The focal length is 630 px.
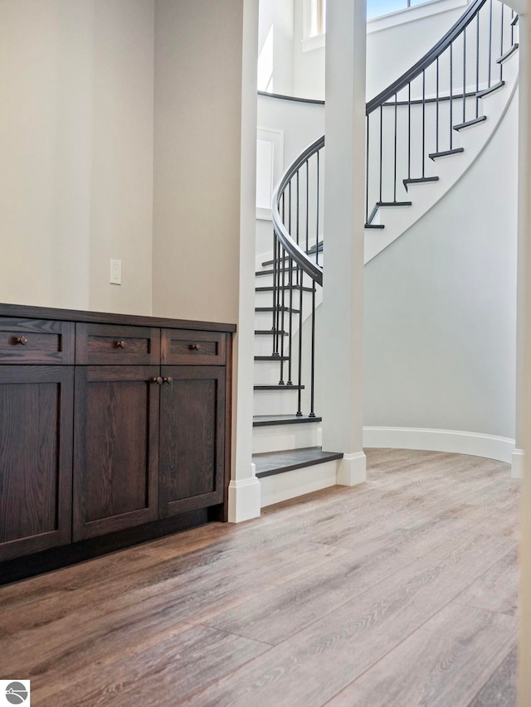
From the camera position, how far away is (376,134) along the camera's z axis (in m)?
6.06

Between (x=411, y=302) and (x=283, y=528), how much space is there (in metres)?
2.84

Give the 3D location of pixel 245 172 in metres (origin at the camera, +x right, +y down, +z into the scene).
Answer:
(-0.09, -0.79, 2.77)

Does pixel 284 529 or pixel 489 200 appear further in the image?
pixel 489 200

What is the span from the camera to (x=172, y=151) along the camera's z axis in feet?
9.73

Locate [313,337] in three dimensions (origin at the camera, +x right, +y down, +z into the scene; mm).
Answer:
(299, -99, 3973)

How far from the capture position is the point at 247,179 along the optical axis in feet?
9.15

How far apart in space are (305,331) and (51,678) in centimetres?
383

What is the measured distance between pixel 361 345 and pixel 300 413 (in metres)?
0.60

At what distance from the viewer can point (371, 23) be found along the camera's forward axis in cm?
645

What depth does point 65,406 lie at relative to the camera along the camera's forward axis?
6.72 ft

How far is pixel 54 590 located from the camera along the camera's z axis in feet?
6.23

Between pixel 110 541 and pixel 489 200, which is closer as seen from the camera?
pixel 110 541

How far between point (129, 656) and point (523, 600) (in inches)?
42.6

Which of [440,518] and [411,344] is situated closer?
[440,518]

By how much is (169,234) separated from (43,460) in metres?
1.37

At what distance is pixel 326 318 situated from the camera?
3.65 m

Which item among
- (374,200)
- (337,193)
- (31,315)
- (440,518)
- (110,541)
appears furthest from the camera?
(374,200)

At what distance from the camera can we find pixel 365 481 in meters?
3.65

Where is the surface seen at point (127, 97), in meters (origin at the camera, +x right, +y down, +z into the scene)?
(-0.63, -1.17, 2.90)

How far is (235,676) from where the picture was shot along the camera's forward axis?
1395mm

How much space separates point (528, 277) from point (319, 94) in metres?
6.46

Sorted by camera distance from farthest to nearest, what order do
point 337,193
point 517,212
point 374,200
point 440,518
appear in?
point 374,200, point 517,212, point 337,193, point 440,518
